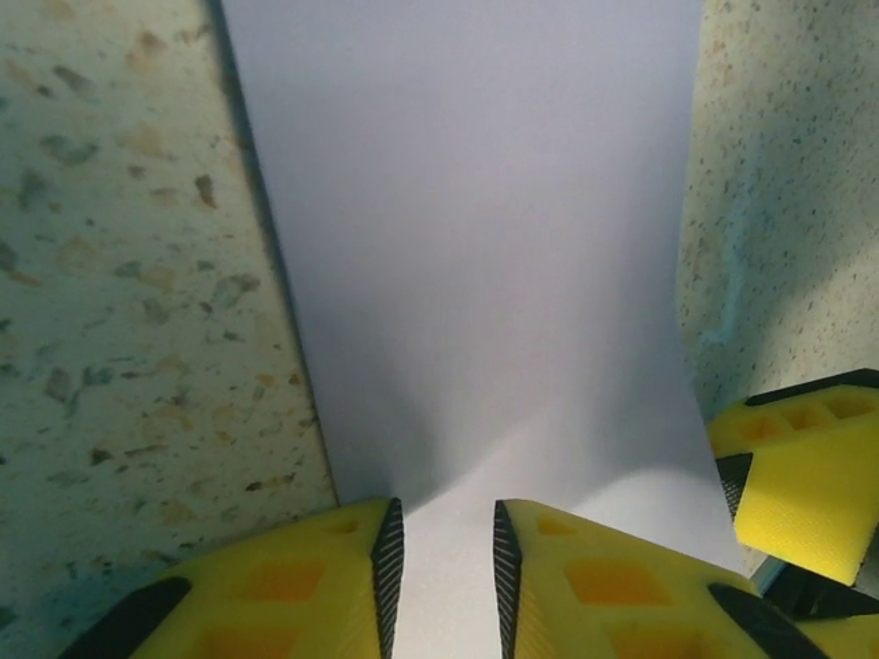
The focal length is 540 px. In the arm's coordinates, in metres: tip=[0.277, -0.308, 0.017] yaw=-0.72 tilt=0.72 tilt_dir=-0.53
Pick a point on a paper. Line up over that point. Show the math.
Paper: at (474, 161)
Where the gripper would land: (420, 504)
Gap right in the image ≈ 0.011 m
Gap up in the image ≈ 0.060 m
Image right, in the arm's axes = (cos(yaw), sin(yaw)) = (cos(-0.72), sin(-0.72)) = (0.752, -0.659)
Image up, in the arm's axes = (-sin(yaw), cos(yaw)) = (0.659, 0.752)
Move = gap right * image right + gap up * image up = 0.011 * (0.752, -0.659) + 0.060 * (0.659, 0.752) = (0.048, 0.038) m
Target = tip + move = (0.277, -0.308) + (0.048, 0.038) = (0.325, -0.270) m
Distance to move = sqrt(0.048^2 + 0.038^2) = 0.061 m
Lined up before moving (within 0.02 m)? 0.061 >= 0.02, so no
